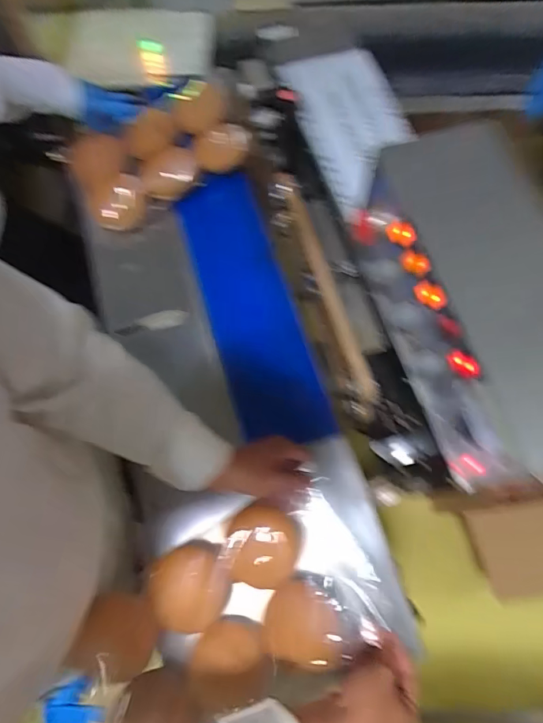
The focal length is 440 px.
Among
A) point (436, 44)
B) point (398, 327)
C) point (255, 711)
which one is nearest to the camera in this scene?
point (255, 711)

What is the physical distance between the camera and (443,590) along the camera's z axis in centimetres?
125.0

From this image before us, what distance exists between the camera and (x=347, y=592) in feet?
1.680

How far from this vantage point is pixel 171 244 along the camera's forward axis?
0.779 metres

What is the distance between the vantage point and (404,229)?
1.475ft

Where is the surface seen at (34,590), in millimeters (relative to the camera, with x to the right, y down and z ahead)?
(-190, 183, 350)

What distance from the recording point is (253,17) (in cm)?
97.5

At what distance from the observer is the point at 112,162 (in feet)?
2.391

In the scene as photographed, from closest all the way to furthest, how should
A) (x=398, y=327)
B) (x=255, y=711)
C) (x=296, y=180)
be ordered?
(x=255, y=711), (x=398, y=327), (x=296, y=180)

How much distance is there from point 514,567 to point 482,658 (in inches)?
9.98

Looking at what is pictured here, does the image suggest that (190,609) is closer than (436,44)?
Yes

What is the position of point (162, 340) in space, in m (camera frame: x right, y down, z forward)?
(-0.170, -0.033, 0.680)

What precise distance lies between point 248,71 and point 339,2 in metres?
0.611

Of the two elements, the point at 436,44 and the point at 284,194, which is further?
the point at 436,44

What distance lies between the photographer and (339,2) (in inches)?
42.19

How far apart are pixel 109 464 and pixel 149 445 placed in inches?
7.77

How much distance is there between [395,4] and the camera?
101.1cm

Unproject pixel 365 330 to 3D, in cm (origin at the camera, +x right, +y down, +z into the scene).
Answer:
(12.6, -4.2, 58.4)

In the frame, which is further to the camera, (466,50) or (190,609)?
(466,50)

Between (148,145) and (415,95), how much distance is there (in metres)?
0.642

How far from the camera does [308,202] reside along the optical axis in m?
0.641

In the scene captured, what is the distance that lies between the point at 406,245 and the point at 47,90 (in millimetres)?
591

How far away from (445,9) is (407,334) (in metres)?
0.950
